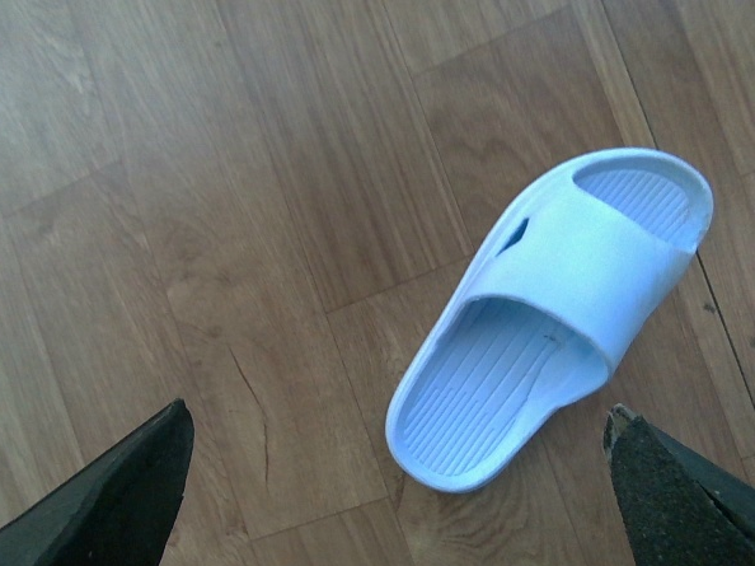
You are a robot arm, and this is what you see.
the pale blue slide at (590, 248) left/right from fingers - 11.9 centimeters right.
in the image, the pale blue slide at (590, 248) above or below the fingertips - Above.
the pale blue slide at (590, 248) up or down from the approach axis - Down.
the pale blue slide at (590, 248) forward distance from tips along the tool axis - 16.8 centimeters.
